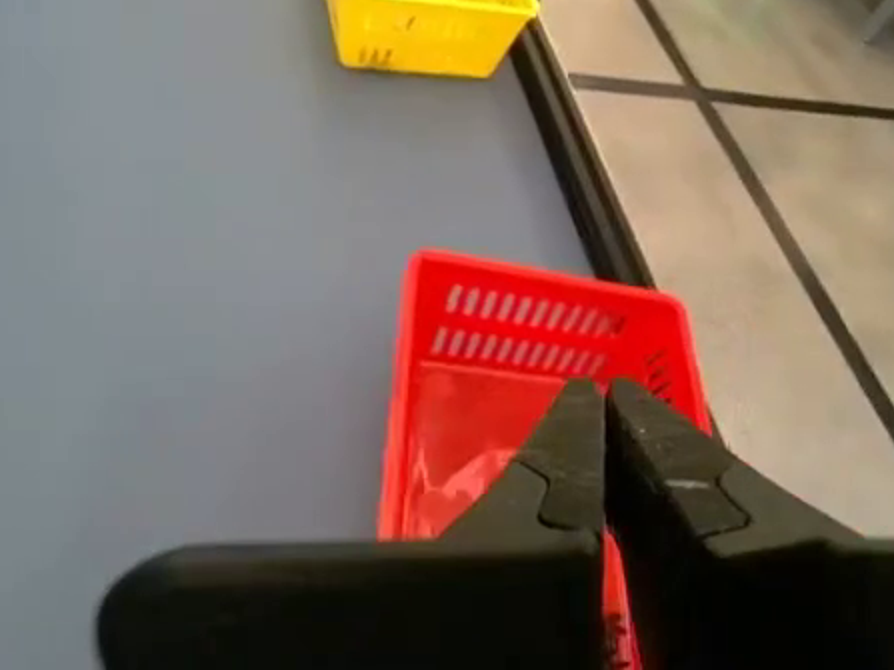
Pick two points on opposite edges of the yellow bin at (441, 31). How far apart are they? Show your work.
Actual span ≈ 10.9 cm
Opposite edges: (331, 14), (535, 14)
Span in pixels = 535 − 331 = 204 px
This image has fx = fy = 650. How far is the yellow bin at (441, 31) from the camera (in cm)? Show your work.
Depth = focal length × actual span ÷ span in pixels = 650 × 10.9 ÷ 204 = 34.7 cm
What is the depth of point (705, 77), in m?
2.10
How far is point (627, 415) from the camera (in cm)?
8.8
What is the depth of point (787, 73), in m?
2.31
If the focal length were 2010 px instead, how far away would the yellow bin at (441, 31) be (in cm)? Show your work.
Depth = focal length × actual span ÷ span in pixels = 2010 × 10.9 ÷ 204 = 107.4 cm
